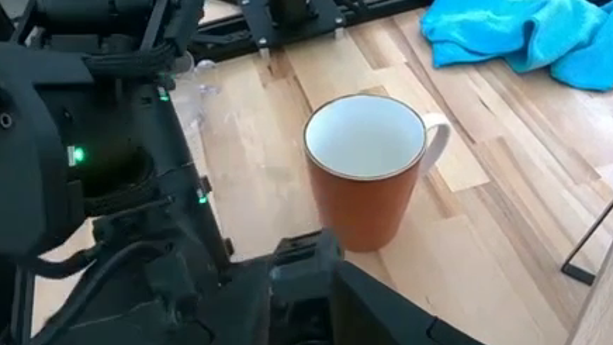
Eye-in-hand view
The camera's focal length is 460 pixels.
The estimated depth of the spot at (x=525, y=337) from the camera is 37 centimetres.
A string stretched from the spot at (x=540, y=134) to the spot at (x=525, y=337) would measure 23 centimetres.
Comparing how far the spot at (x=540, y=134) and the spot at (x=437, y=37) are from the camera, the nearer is the spot at (x=540, y=134).
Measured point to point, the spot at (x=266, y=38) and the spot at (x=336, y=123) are 29 centimetres apart.
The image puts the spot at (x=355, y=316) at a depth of 9 centimetres.
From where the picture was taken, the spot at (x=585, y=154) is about 49 centimetres away.
